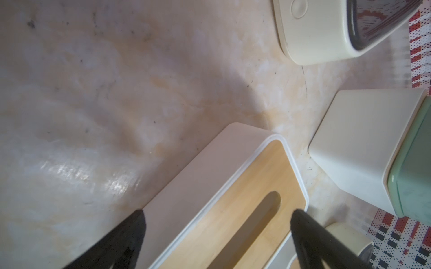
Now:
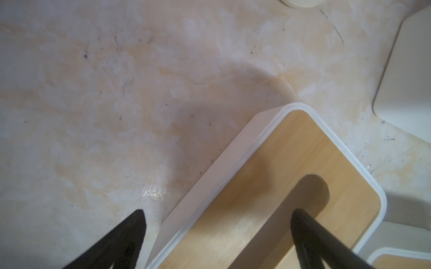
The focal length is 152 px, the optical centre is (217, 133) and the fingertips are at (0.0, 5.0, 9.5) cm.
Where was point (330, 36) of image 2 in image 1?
[301, 89]
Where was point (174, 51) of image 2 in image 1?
[176, 61]
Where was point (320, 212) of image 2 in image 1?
[273, 217]
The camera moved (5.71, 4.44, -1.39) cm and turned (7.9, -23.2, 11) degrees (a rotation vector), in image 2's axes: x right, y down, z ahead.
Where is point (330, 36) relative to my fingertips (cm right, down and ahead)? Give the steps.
Same point in image 1: (301, 89)
Lens distortion: small
Corrected for the turn = (301, 89) rotated by (-7.9, 23.2, -11) degrees = (390, 71)
Shift in x = 390 − 330 = 60 px
Pixels from centre = 390 − 217 = 173 px
Depth = (focal length × move right − pixels from centre × move ahead) / shift = (152 × 5.71 − 173 × (-1.39)) / 60 = (867.92 − (-240.47)) / 60 = 1108.39 / 60 = 18.5 cm
Right of the camera ≈ 13.7 cm
Down from the camera ≈ -11.0 cm
From the fingertips = (right, down, depth) − fingertips = (13.7, -11.0, 18.5) − (0.0, 5.0, 9.5) = (13.7, -16.0, 9.0) cm
If I closed now, would that point be between the fingertips? no
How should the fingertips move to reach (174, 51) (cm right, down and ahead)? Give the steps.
Same point in image 1: (176, 61)
Lens distortion: small
Corrected for the turn = (176, 61) rotated by (-7.9, 23.2, -11) degrees = (229, 90)
Shift in x = 229 − 174 = 55 px
Pixels from centre = 229 − 217 = 12 px
Depth = (focal length × move right − pixels from centre × move ahead) / shift = (152 × 5.71 − 12 × (-1.39)) / 55 = (867.92 − (-16.68)) / 55 = 884.6 / 55 = 16.1 cm
Right of the camera ≈ -4.5 cm
Down from the camera ≈ -8.2 cm
From the fingertips = (right, down, depth) − fingertips = (-4.5, -8.2, 16.1) − (0.0, 5.0, 9.5) = (-4.5, -13.2, 6.6) cm
If I closed now, would that point be between the fingertips? no
